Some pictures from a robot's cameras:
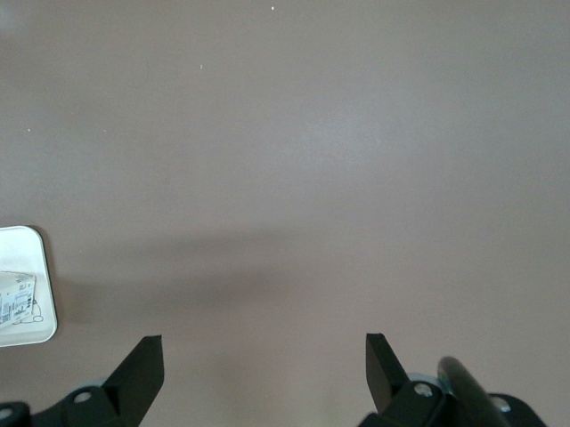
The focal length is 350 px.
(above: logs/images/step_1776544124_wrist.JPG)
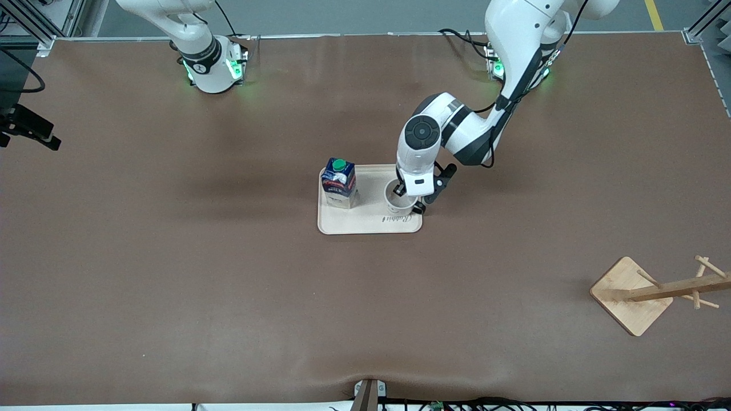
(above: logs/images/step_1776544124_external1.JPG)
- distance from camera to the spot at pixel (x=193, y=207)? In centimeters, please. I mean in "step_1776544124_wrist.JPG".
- Around 61.9 cm.
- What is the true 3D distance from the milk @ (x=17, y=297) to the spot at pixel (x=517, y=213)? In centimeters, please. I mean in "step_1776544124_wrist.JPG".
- It's about 92.1 cm.
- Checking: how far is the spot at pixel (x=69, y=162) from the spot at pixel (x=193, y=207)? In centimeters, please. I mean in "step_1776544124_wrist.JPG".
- approx 23.5 cm
